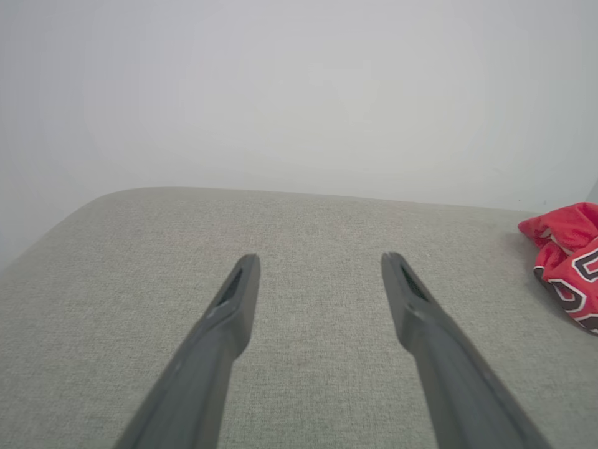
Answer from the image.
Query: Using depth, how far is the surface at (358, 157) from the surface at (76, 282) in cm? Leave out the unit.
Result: 48.6
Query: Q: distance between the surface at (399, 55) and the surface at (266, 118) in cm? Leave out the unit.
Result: 25.8
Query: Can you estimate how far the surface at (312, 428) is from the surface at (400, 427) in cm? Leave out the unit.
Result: 5.8
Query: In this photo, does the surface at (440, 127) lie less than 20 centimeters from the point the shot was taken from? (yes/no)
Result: No.
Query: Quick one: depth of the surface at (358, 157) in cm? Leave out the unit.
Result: 60.8
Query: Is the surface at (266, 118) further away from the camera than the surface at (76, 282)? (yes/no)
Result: Yes.
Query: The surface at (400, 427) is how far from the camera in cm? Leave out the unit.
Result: 20.0
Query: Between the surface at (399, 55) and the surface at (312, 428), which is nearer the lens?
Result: surface at (312, 428)
